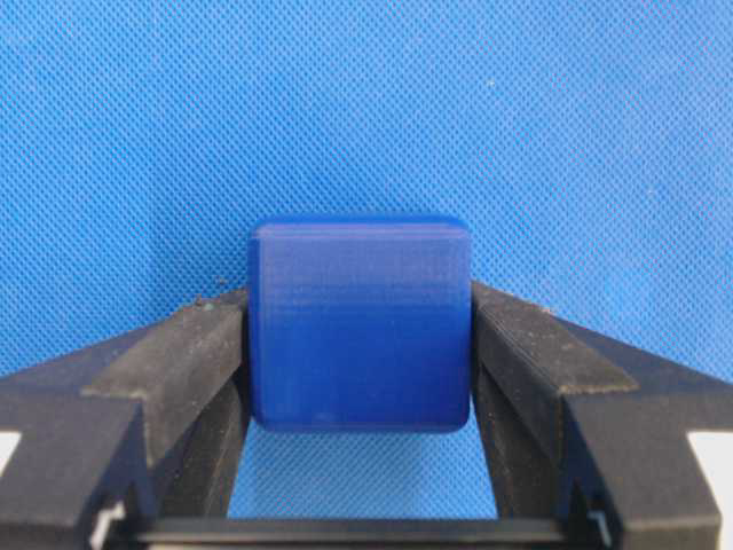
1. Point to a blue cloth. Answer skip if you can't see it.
[573, 127]
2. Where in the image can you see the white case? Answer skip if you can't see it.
skip
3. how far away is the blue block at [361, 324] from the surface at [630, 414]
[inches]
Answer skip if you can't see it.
2.3in.
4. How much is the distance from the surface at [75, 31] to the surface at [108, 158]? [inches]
1.2in.
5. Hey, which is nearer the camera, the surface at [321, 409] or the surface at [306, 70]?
The surface at [321, 409].
